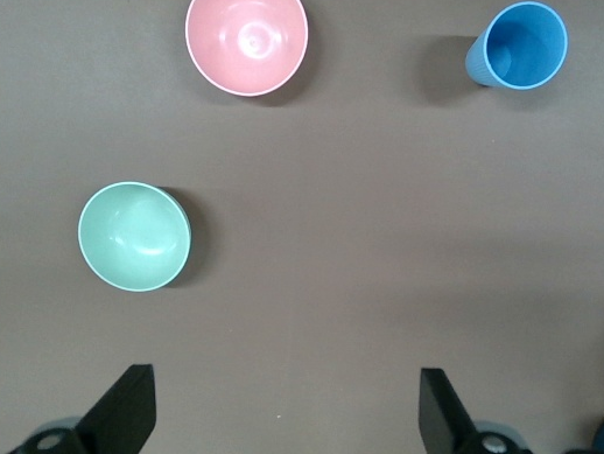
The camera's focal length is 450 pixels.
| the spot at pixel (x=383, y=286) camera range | 596 millimeters. |
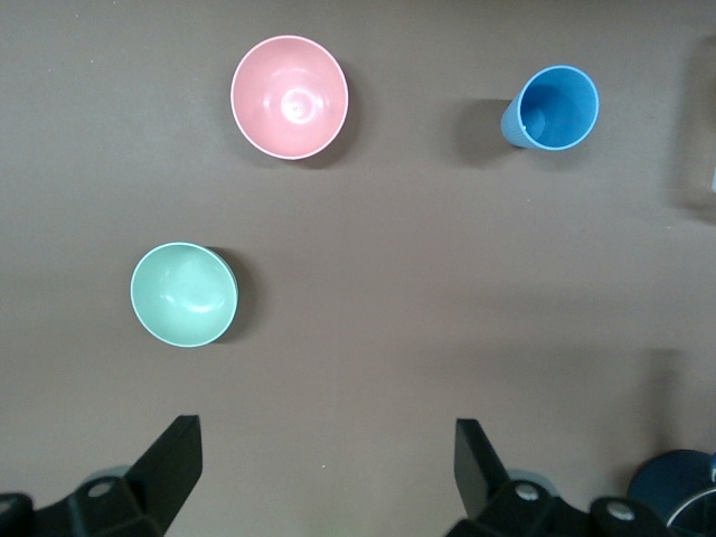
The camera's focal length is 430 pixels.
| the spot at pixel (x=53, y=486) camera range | 655 millimeters. |
